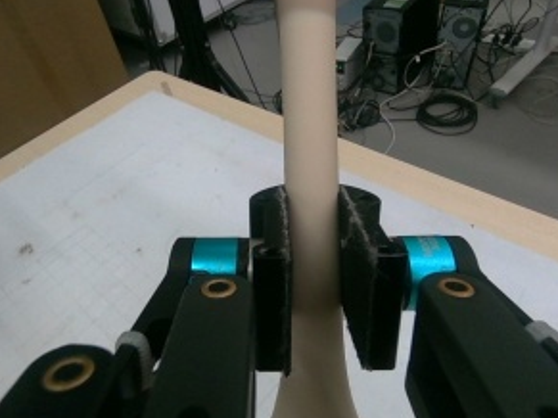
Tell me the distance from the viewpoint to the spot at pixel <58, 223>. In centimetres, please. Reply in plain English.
The spot at pixel <58, 223> is at a depth of 55 centimetres.
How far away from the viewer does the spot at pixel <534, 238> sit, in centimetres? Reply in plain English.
In camera coordinates, the spot at pixel <534, 238> has a depth of 44 centimetres.
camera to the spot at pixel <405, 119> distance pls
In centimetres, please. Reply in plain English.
The distance from the camera to the spot at pixel <405, 119> is 165 centimetres.
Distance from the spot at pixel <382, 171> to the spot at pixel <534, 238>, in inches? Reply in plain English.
The 3D distance between the spot at pixel <534, 238> and the spot at pixel <382, 171> comes to 7 inches.
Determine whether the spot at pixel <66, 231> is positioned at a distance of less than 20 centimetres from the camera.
No
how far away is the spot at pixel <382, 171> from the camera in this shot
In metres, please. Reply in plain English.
From where the picture was taken, the spot at pixel <382, 171> is about 0.54 metres away.
